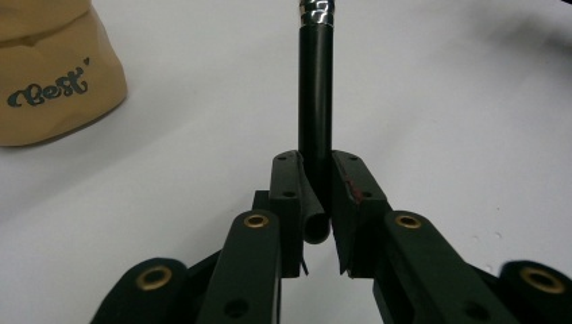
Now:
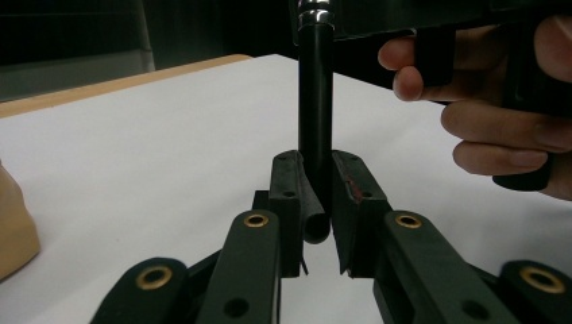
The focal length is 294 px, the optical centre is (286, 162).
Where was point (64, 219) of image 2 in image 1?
[138, 68]
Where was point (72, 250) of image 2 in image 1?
[156, 97]
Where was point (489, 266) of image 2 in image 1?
[551, 148]
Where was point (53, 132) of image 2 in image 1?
out of view
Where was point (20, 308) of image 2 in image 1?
[128, 140]
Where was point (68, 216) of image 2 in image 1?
[142, 66]
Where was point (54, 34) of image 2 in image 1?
out of view
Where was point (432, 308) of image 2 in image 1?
on the gripper
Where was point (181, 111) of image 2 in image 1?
out of view
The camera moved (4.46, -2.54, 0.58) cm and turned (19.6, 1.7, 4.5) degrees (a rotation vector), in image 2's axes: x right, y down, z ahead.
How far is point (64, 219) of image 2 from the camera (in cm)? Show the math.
Same point in image 1: (138, 68)
Lens distortion: small
With the camera's turn undone = (138, 68) rotated by (-19.6, -1.7, -4.5) degrees = (130, 183)
Shift in x = 130 − 64 = 66 px
Pixels from centre = 130 − 286 = -156 px
Depth = (focal length × move right − pixels from centre × move ahead) / shift = (294 × 4.46 − (-156) × 0.58) / 66 = (1311.24 − (-90.48)) / 66 = 1401.72 / 66 = 21.2 cm
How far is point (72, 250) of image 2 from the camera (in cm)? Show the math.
Same point in image 1: (156, 97)
Lens distortion: small
With the camera's turn undone = (156, 97) rotated by (-19.6, -1.7, -4.5) degrees = (146, 209)
Shift in x = 146 − 72 = 74 px
Pixels from centre = 146 − 286 = -140 px
Depth = (focal length × move right − pixels from centre × move ahead) / shift = (294 × 4.46 − (-140) × 0.58) / 74 = (1311.24 − (-81.2)) / 74 = 1392.44 / 74 = 18.8 cm
